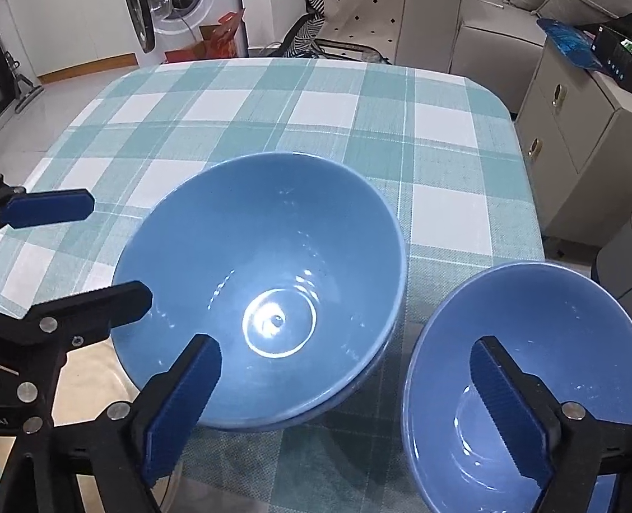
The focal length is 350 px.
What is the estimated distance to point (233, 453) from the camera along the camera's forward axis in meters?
0.21

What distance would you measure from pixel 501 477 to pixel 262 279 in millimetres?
218

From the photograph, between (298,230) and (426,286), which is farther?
(426,286)

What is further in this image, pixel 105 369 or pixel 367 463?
pixel 105 369

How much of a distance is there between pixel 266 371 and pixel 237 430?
82 millimetres

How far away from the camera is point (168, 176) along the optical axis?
0.35 m

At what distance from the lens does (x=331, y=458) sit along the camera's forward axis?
0.20m

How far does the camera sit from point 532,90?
727 mm

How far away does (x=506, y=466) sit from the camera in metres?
0.17

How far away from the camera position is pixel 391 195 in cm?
31.9

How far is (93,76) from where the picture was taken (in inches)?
61.74

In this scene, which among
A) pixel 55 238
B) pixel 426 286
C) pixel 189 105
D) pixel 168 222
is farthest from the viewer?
pixel 189 105

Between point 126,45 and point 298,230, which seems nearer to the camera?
point 298,230

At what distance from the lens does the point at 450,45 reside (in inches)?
34.89

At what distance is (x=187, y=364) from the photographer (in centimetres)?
9.3

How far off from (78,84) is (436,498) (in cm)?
240.6

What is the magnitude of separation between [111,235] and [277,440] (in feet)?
0.85

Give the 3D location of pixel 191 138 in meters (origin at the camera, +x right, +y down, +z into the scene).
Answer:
(-0.155, -0.143, 0.387)

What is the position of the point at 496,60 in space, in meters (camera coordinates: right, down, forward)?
(0.566, -0.630, 0.857)

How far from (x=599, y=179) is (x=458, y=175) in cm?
41.9

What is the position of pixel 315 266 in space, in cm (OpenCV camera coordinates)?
(0.0, 0.7, 23.4)

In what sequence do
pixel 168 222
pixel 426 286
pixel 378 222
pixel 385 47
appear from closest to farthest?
pixel 378 222 → pixel 168 222 → pixel 426 286 → pixel 385 47

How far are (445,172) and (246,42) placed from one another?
1351mm
